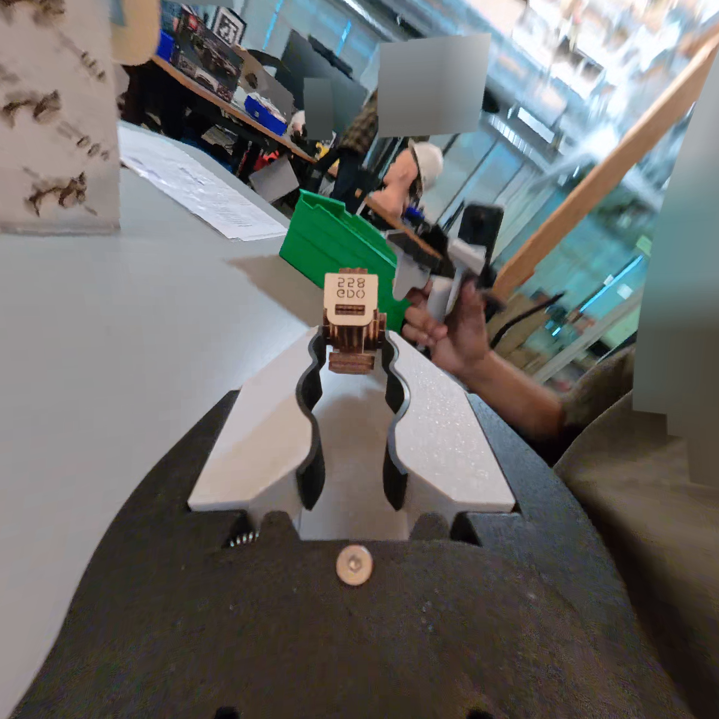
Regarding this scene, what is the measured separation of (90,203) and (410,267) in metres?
0.286

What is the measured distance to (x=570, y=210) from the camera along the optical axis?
2.342 m

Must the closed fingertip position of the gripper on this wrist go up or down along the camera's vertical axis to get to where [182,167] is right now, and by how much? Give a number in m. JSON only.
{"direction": "up", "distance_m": 0.314}

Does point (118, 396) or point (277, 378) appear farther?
point (118, 396)

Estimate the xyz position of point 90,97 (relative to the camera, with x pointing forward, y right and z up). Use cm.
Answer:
(22.5, -20.1, 19.6)

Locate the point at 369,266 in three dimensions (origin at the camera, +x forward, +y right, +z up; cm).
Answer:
(44.8, 1.5, 13.8)

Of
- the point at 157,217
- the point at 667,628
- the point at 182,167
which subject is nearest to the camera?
the point at 667,628

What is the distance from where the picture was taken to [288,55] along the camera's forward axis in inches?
194.20

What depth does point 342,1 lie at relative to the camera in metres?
4.952

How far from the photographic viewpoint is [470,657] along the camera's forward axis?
1.61 inches

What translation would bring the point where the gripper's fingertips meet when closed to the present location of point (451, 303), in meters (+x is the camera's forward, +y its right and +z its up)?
(0.137, 0.088, 0.039)

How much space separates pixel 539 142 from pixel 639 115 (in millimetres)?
1946

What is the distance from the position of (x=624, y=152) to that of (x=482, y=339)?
2869 millimetres

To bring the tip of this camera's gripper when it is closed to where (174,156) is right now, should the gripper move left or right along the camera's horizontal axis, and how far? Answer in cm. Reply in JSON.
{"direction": "left", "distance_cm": 33.2}

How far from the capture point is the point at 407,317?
0.357 m

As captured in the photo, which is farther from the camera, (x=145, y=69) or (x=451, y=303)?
(x=145, y=69)

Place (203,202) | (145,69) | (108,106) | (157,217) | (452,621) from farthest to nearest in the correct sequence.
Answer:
(145,69) → (203,202) → (157,217) → (108,106) → (452,621)

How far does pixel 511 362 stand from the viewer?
410.0cm

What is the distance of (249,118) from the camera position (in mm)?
2109

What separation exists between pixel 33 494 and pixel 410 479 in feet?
0.524

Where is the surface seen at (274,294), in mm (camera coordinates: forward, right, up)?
(381, -108, 82)

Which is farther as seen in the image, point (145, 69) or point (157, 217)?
point (145, 69)

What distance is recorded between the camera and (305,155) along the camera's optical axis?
9.390ft

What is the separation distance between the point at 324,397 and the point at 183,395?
0.124m

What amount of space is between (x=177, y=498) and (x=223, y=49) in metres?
2.654

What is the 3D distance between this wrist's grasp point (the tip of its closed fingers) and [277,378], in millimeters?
63

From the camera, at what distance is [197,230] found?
0.386 metres
